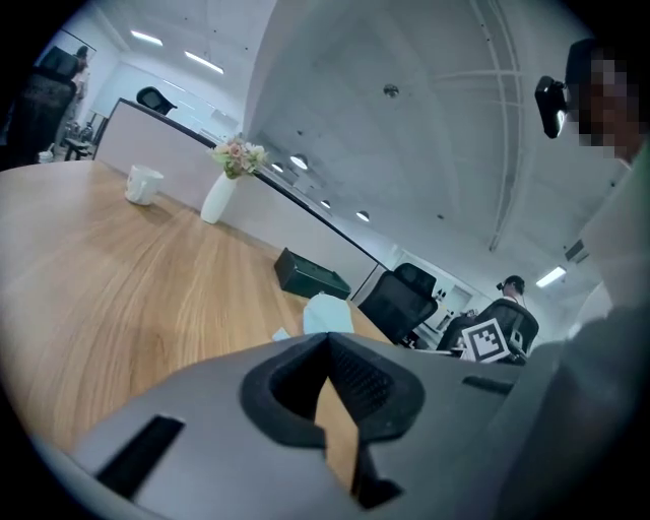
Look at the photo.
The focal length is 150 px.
Seen from the camera, point (431,135) lies at a depth of 1.94m.
In the depth comparison of point (439,280) and point (389,152), the closer one is point (389,152).
Looking at point (441,183) and point (393,254), the camera sits closer to point (441,183).
The camera is separated from point (423,144) by 2.21m.
Point (389,152) and point (439,280) sit about 4.18m from each other.
The camera sees point (416,286) at a depth of 1.06m.
A string stretched from point (393,254) to point (416,286) would measure 4.73m.
